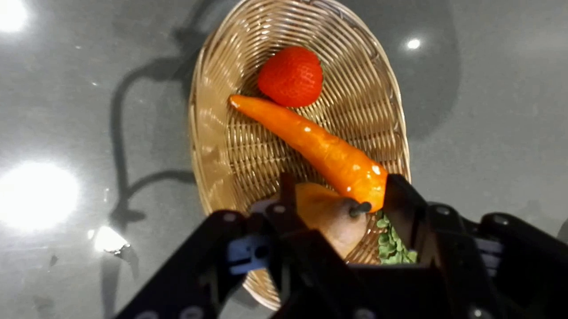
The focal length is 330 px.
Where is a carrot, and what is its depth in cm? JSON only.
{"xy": [317, 147], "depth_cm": 24.0}
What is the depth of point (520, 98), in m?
0.392
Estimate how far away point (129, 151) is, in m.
0.229
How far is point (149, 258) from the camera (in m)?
0.238
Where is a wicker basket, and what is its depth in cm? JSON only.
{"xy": [211, 150], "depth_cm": 21.7}
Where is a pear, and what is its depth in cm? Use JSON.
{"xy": [333, 214], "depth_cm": 17.8}
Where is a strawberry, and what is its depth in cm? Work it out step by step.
Location: (290, 77)
Edges: (258, 76), (322, 76)
Size in pixels = 322 - 258 = 64 px
Actual size: about 4.6 cm
Distance from the camera = focal length * actual size / size in pixels = 330 * 4.6 / 64 = 23.7 cm
